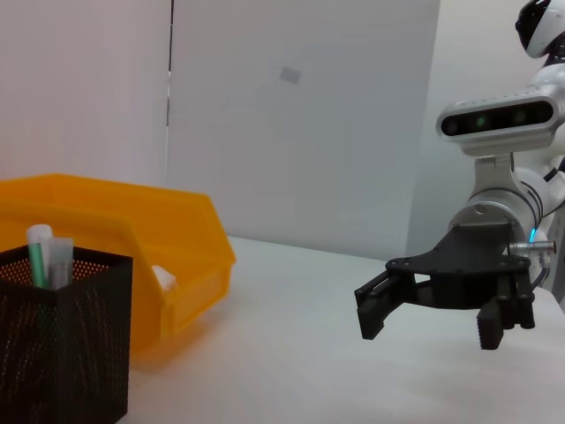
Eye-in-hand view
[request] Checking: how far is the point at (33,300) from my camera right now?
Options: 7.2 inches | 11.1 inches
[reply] 11.1 inches
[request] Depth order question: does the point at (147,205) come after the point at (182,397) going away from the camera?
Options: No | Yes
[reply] Yes
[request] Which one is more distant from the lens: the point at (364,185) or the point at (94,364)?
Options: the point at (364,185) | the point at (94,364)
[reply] the point at (364,185)
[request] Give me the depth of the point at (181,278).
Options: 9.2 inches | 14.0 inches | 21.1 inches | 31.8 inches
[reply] 21.1 inches
